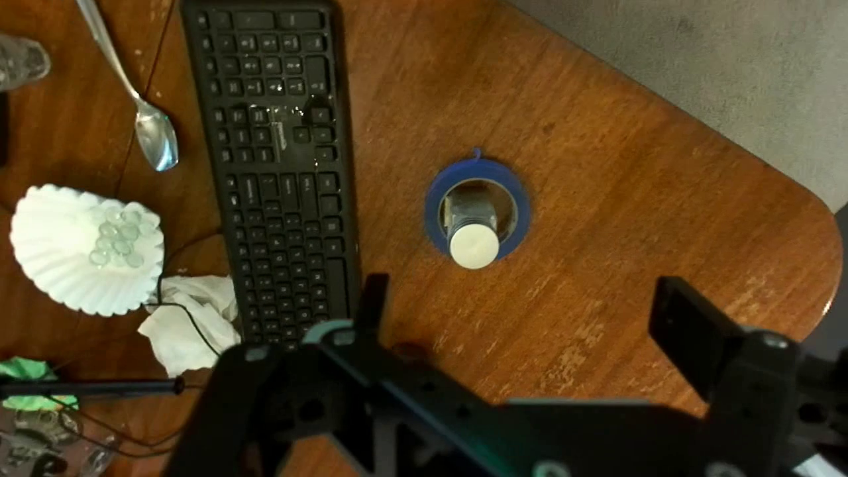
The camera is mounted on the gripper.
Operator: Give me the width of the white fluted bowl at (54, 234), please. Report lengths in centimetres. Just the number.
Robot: 15.2
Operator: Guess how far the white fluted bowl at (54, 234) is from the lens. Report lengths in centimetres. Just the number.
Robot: 51.4
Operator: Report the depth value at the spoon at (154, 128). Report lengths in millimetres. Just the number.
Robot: 472
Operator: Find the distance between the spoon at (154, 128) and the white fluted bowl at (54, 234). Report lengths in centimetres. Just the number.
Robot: 17.0
